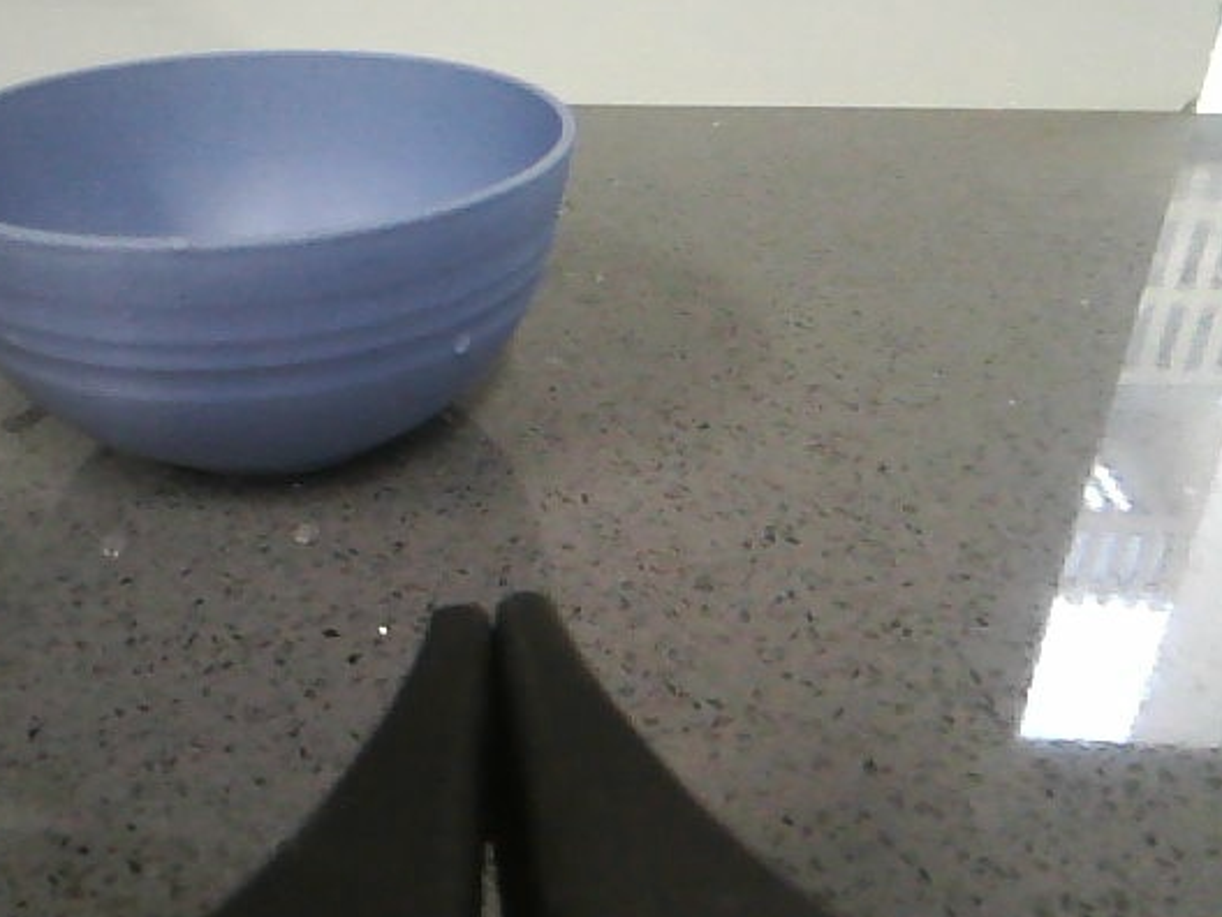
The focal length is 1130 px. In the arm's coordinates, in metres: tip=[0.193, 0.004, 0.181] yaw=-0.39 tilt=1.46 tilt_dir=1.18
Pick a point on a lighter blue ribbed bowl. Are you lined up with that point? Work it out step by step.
Lighter blue ribbed bowl: pixel (248, 262)
Where the gripper would land if lowered straight down: below the image
Offset right in the image ≈ -0.043 m
Offset up in the image ≈ 0.096 m
Image right, in the arm's axes = (cos(yaw), sin(yaw)) = (cos(-0.39), sin(-0.39)) = (0.925, -0.380)
Image up, in the arm's axes = (-sin(yaw), cos(yaw)) = (0.380, 0.925)
Move = offset right · image right + offset up · image up = -0.043 · (0.925, -0.380) + 0.096 · (0.380, 0.925) = (-0.003, 0.105) m
Target = tip + move = (0.193, 0.004) + (-0.003, 0.105) = (0.190, 0.109) m
Distance to move = √((-0.003)² + 0.105²) = 0.105 m
Lined up (within 0.02 m)? 0.105 ≥ 0.02, so no
